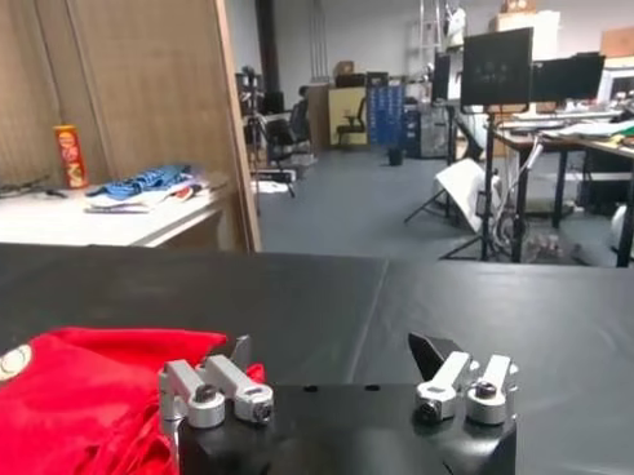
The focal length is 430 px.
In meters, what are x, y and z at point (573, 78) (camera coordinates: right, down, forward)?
(1.985, -1.231, 3.306)

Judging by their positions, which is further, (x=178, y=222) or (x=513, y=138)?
(x=513, y=138)

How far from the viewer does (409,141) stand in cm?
616.0

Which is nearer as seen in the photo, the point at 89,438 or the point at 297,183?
the point at 89,438

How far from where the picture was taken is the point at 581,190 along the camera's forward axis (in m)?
3.410

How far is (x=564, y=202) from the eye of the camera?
338.2 centimetres

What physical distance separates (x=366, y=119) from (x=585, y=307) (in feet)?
21.182

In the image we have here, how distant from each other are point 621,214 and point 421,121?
149.37 inches

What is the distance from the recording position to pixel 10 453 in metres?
0.276

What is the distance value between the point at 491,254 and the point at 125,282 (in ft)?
7.241

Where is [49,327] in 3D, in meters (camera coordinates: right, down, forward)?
(-0.327, 0.110, 0.509)

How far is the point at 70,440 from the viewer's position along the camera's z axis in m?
0.287

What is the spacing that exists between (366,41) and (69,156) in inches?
227.63

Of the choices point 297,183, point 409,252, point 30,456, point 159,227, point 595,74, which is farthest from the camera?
point 297,183

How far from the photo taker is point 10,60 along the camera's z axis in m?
1.485

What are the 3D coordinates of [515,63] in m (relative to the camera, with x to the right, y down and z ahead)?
(0.879, -0.768, 1.895)

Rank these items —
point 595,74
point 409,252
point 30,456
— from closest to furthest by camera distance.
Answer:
point 30,456 → point 409,252 → point 595,74

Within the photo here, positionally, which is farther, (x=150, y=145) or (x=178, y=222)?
(x=150, y=145)

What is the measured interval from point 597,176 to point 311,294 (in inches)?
139.58

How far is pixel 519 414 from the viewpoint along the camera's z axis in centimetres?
33.2

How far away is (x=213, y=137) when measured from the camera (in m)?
1.527

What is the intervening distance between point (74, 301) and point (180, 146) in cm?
107.5

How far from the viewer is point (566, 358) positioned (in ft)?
1.285
